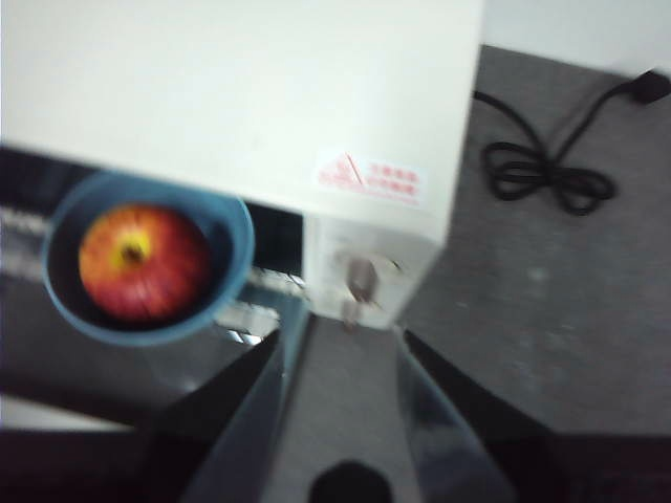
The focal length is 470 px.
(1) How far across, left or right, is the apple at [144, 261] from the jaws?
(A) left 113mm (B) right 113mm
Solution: A
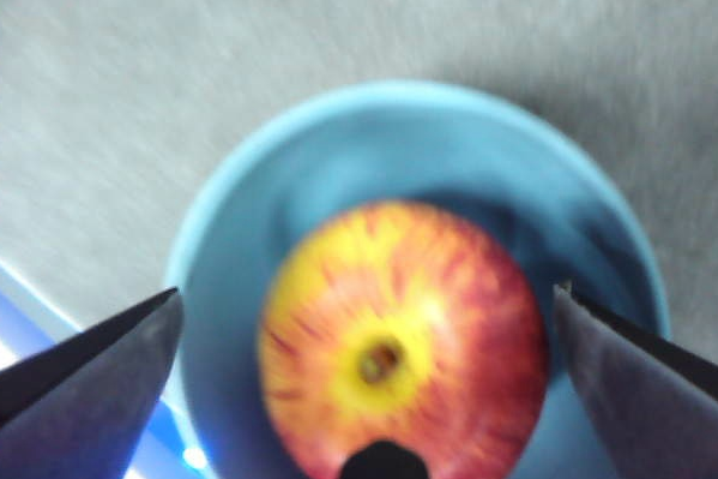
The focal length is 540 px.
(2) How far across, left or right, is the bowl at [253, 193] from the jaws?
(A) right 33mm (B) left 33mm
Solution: B
